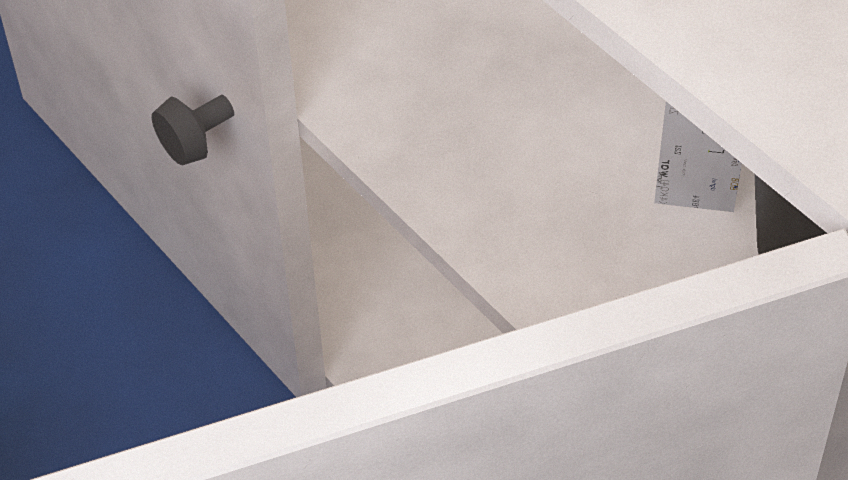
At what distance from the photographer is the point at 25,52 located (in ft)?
3.089

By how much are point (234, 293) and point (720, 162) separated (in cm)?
27.6

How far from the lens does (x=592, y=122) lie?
72.4 centimetres

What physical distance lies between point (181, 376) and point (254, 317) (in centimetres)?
5.2

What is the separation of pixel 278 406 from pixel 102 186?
0.542 meters

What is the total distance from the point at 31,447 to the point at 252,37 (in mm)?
268

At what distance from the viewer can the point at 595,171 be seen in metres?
0.708

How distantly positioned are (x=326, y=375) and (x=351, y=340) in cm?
2.3

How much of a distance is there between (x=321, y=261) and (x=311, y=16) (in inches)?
6.91

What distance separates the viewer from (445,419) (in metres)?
0.438

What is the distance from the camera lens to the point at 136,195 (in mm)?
910

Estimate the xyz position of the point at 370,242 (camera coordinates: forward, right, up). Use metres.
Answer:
(0.914, -0.026, -0.001)

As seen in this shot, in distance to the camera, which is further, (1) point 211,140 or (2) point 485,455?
(1) point 211,140

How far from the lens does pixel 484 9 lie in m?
0.765

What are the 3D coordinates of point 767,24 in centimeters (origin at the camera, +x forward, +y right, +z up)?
(50.8, 9.4, 5.9)

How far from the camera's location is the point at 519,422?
0.450 m

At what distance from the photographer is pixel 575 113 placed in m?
0.727

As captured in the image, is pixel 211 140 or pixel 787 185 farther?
pixel 211 140

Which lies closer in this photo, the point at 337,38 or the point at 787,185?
the point at 787,185

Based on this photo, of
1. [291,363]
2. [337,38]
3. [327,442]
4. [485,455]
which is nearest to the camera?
[327,442]

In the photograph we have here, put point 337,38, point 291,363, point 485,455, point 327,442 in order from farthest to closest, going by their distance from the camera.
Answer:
point 291,363 > point 337,38 > point 485,455 > point 327,442

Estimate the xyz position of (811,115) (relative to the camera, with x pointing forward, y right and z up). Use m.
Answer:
(0.486, 0.101, 0.032)

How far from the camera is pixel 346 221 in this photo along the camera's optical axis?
92.3 cm
